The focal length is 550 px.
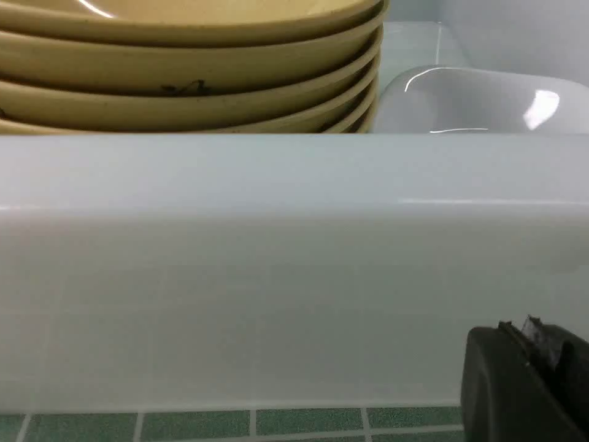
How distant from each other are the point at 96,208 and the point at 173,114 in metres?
0.068

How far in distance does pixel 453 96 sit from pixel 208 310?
22.8cm

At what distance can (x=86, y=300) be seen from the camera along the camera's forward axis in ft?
0.539

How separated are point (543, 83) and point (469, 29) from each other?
8.20 inches

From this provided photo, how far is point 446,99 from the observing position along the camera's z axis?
1.085ft

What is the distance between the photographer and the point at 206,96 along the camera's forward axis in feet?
0.649

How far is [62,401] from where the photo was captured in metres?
0.219

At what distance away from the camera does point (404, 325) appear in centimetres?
17.8

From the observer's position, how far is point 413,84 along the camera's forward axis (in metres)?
0.326

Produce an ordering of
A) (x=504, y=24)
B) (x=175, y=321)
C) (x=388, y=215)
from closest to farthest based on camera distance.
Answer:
(x=388, y=215) → (x=175, y=321) → (x=504, y=24)

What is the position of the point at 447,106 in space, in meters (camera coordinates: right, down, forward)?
(0.091, -0.068, 0.329)

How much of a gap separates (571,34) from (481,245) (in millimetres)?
262

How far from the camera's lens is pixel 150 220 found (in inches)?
5.47

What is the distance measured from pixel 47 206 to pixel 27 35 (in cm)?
6.8

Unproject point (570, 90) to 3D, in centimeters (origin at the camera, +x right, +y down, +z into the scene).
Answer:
(15.7, -7.4, 31.4)

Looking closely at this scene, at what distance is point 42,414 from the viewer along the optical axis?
229 millimetres

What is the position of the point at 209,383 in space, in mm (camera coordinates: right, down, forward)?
(-32, 61, 210)

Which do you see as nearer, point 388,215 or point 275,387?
point 388,215

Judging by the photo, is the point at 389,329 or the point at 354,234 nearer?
the point at 354,234

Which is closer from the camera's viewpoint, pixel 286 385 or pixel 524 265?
pixel 524 265

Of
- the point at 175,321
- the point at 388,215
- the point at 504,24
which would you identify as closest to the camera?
the point at 388,215

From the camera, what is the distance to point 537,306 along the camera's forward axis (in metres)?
0.169

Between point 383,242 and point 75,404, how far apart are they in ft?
0.491
